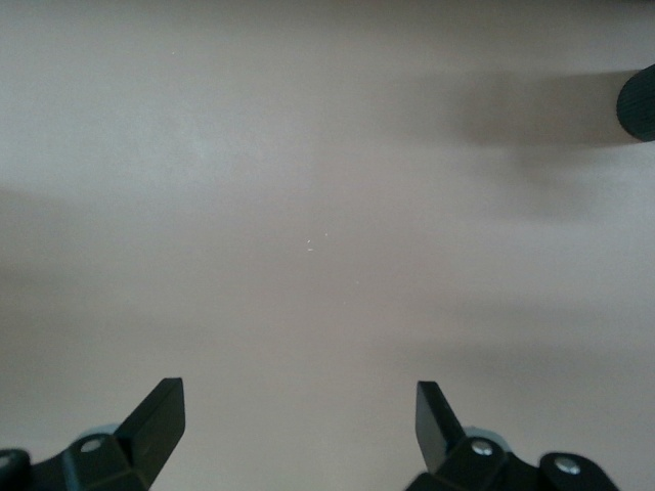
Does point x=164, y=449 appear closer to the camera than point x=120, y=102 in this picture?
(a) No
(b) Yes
(b) Yes
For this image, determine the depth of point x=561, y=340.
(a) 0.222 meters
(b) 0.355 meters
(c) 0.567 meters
(c) 0.567 meters
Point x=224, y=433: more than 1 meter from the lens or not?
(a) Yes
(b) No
(b) No
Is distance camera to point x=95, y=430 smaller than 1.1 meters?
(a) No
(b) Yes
(b) Yes
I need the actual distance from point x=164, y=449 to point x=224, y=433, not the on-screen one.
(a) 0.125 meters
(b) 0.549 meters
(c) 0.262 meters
(b) 0.549 meters
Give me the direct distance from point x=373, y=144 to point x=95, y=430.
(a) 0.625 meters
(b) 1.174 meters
(a) 0.625 meters
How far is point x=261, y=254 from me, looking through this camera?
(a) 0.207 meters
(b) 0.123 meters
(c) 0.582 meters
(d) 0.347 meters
(c) 0.582 meters
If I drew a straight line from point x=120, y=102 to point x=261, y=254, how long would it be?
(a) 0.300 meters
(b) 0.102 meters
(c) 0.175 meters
(a) 0.300 meters
